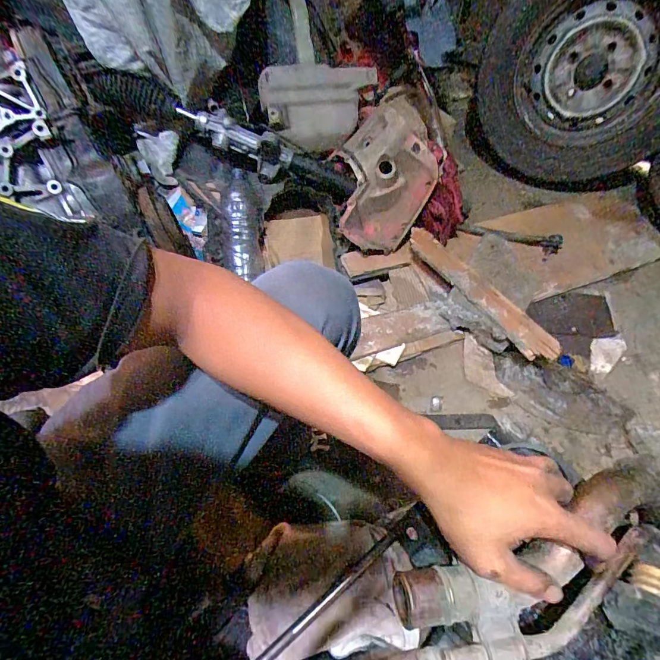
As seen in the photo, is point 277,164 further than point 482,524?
Yes

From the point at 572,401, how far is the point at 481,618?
2.231ft

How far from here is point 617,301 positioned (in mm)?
966

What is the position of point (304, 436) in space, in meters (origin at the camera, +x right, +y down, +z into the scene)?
(-0.048, 0.202, 0.730)

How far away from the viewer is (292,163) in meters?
0.906

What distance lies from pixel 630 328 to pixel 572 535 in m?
0.873

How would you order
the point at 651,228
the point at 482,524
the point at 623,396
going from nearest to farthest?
the point at 482,524 → the point at 623,396 → the point at 651,228

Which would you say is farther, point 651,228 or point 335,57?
point 651,228

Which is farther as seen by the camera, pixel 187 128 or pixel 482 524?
pixel 187 128

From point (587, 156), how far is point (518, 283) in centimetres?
55.5

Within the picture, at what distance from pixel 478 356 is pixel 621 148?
773mm

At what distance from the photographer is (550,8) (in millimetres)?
892

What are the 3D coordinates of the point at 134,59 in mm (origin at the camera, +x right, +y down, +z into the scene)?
(-372, -514, 733)

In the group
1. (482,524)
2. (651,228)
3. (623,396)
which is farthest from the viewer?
(651,228)

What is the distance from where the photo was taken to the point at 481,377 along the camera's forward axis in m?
0.855

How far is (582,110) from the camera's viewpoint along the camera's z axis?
1051 millimetres

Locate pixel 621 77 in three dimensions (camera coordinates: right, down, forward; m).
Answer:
(0.748, -0.647, 0.990)

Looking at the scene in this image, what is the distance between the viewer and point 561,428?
804 mm

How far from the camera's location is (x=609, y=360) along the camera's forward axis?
0.883 m

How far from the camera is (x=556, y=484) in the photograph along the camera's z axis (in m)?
0.311

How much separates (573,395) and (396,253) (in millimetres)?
503

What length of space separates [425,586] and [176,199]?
37.83 inches

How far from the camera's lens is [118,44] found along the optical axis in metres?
0.710
